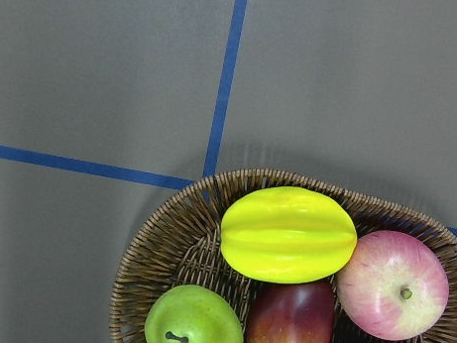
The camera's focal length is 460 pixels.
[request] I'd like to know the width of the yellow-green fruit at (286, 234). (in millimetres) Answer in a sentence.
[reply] From the image, the width of the yellow-green fruit at (286, 234) is estimated at 100 mm.
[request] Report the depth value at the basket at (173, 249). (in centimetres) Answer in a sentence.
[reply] The estimated depth of the basket at (173, 249) from the camera is 38.2 cm.
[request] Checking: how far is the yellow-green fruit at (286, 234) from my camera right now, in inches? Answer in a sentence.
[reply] Seen from the camera, the yellow-green fruit at (286, 234) lies at a depth of 12.9 in.
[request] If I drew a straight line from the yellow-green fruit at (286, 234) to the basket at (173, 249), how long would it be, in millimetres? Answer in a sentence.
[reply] The Euclidean distance from the yellow-green fruit at (286, 234) to the basket at (173, 249) measures 106 mm.
